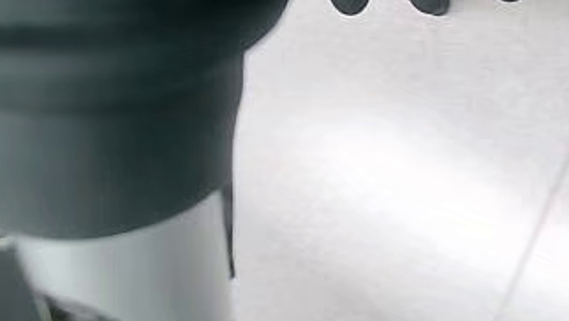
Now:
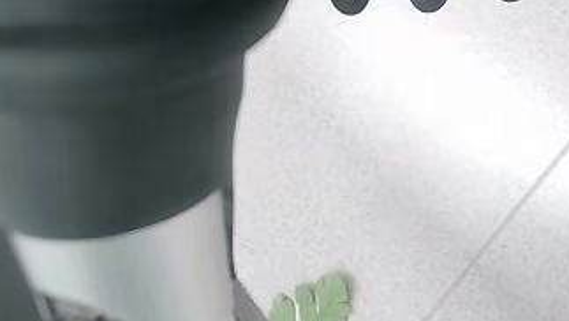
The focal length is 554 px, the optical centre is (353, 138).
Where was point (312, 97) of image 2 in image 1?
[295, 250]
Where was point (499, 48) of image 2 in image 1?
[447, 180]
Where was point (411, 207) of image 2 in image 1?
out of view
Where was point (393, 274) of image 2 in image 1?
out of view
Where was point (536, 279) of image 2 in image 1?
out of view
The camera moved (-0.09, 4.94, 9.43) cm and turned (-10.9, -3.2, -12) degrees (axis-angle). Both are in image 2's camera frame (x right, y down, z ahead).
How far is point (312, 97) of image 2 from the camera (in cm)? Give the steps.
Same point in image 1: (295, 250)
Lens distortion: small
With the camera's turn undone = (295, 250) rotated by (10.9, 3.2, 12) degrees = (316, 133)
Shift in y = 133 − 97 = 36 px
Pixels from centre = 133 − 138 = -5 px
Depth = (focal length × move down − pixels from centre × move ahead) ÷ shift = (554 × 4.94 − (-5) × 9.43) ÷ 36 = (2736.76 − (-47.15)) ÷ 36 = 2783.91 ÷ 36 = 77.3 cm
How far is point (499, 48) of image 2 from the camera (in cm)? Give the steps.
Same point in image 1: (447, 180)
Lens distortion: small
With the camera's turn undone = (447, 180) rotated by (10.9, 3.2, 12) degrees = (479, 97)
Shift in y = 97 − 48 = 49 px
Pixels from centre = 97 − 138 = -41 px
Depth = (focal length × move down − pixels from centre × move ahead) ÷ shift = (554 × 4.94 − (-41) × 9.43) ÷ 49 = (2736.76 − (-386.63)) ÷ 49 = 3123.39 ÷ 49 = 63.7 cm
